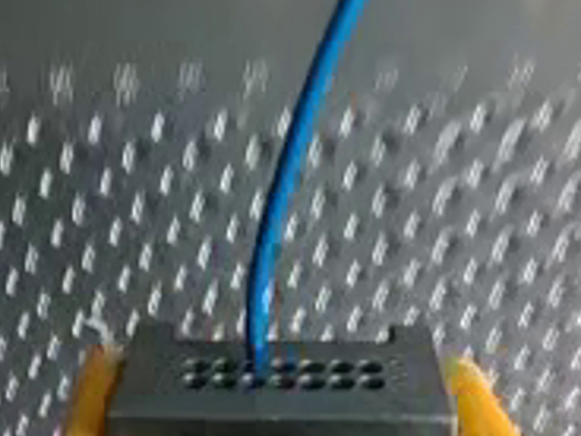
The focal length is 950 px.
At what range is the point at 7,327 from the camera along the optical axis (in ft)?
1.124

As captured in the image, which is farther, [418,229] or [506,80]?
[418,229]

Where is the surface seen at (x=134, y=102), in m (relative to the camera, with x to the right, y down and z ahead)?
(-0.048, -0.036, 0.293)

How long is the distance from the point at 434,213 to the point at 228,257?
0.071 meters

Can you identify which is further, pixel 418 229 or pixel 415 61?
pixel 418 229

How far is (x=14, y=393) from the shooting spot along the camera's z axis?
36.0 centimetres

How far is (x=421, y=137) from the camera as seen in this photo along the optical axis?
0.977ft

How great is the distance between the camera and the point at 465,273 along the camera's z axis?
32.5 centimetres

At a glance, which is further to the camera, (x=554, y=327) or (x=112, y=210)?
(x=554, y=327)

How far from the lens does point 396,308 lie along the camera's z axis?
0.334 meters

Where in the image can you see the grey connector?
[285,377]

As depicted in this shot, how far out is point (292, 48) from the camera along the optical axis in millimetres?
283

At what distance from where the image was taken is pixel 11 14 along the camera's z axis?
11.00 inches

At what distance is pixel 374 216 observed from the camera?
314mm

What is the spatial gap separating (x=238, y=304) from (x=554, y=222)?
0.111 meters

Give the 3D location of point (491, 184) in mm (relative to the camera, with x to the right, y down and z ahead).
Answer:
(64, -11, 306)

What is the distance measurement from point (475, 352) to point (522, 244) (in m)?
0.048

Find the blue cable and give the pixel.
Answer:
(311, 105)

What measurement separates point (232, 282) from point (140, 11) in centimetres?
10.0
